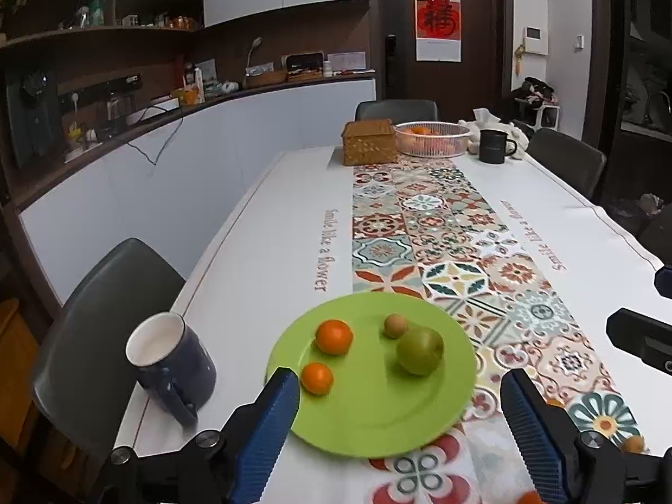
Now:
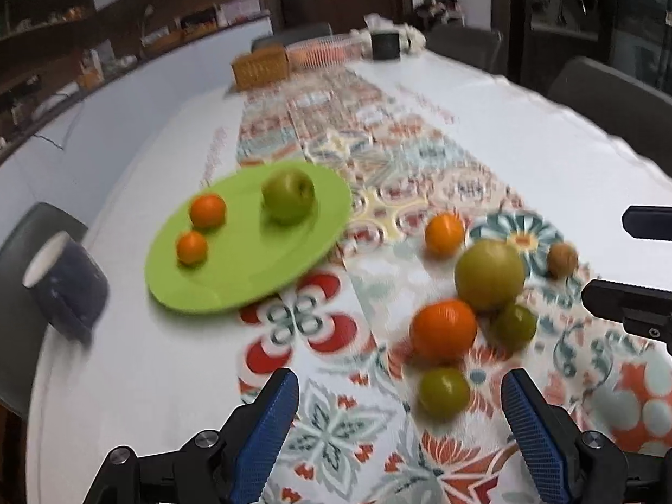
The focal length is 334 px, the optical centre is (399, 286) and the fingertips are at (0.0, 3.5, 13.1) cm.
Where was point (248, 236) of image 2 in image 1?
[373, 377]
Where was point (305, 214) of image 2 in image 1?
[431, 372]
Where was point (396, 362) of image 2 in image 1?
out of view
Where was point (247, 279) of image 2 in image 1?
[375, 426]
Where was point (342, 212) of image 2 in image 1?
[468, 381]
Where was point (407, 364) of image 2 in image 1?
out of view
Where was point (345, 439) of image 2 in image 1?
out of view
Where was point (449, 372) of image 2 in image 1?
out of view
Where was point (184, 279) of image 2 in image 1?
[310, 408]
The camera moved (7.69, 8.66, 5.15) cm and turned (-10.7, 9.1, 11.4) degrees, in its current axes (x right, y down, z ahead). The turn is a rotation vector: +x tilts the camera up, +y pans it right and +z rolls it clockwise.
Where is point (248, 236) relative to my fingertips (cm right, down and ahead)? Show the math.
Match in image 1: (373, 377)
Lens distortion: too large to triangulate
Estimated depth ≈ 29.5 cm
Right of the camera ≈ -14.6 cm
Down from the camera ≈ -4.8 cm
From the fingertips = (right, down, depth) - fingertips = (-14.6, -4.8, 29.5) - (0.0, 3.5, 13.1) = (-14.6, -8.3, 16.4) cm
Between the fingers? no
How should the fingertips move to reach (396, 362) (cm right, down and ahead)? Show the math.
Match in image 1: out of view, so can't triangulate
Estimated depth ≈ 20.8 cm
Right of the camera = (x - centre x) × depth / focal length = (396 - 399) × 20.8 / 334 = -0.2 cm
Down from the camera = (y - centre y) × depth / focal length = (362 - 286) × 20.8 / 334 = 4.7 cm
From the fingertips = (right, down, depth) - fingertips = (-0.2, 4.7, 20.8) - (0.0, 3.5, 13.1) = (-0.2, 1.2, 7.7) cm
Between the fingers? no
